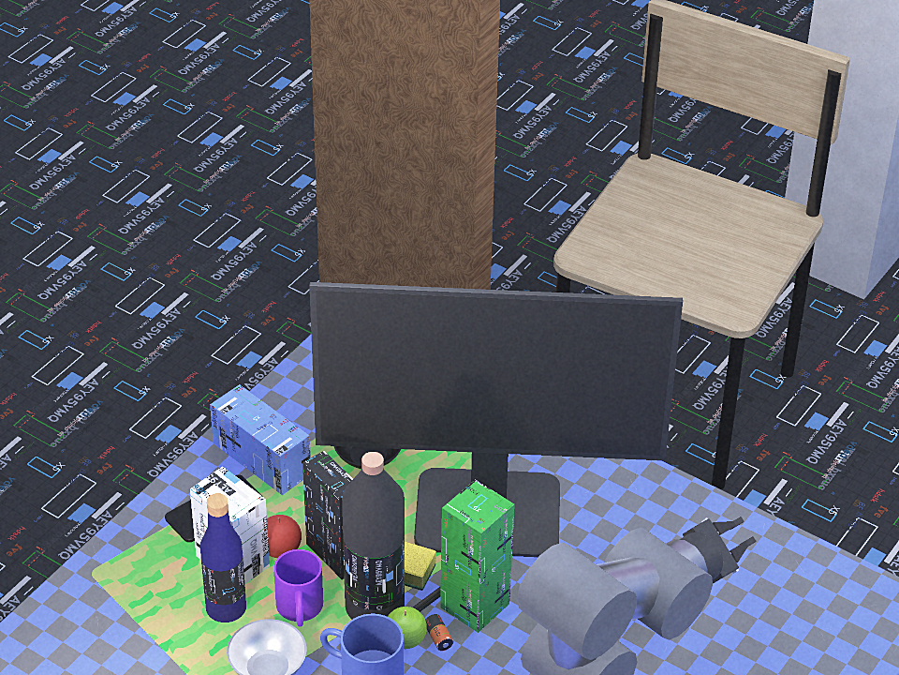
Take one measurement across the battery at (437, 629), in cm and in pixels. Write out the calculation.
Actual size ≈ 5.5 cm
Edges: (430, 616), (447, 648)
Size in the image = √((447 - 430)² + (648 - 616)²) = 36 px
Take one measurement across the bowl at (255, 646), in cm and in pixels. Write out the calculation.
Actual size ≈ 11.1 cm
Edges: (228, 646), (305, 646)
Size in the image = 305 - 228 = 77 px
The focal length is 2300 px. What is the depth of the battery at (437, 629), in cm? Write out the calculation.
Depth = focal length × actual size / size in the image = 2300 × 5.5 / 36 = 351.4 cm
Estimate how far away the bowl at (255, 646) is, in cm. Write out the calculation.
Depth = focal length × actual size / size in the image = 2300 × 11.1 / 77 = 331.6 cm
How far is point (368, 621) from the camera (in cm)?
328.4
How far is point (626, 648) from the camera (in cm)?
310.7
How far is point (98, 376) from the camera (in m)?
4.992
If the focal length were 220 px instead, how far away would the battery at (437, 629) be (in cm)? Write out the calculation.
Depth = focal length × actual size / size in the image = 220 × 5.5 / 36 = 33.6 cm
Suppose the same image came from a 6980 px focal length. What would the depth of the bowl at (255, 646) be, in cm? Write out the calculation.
Depth = focal length × actual size / size in the image = 6980 × 11.1 / 77 = 1006.2 cm
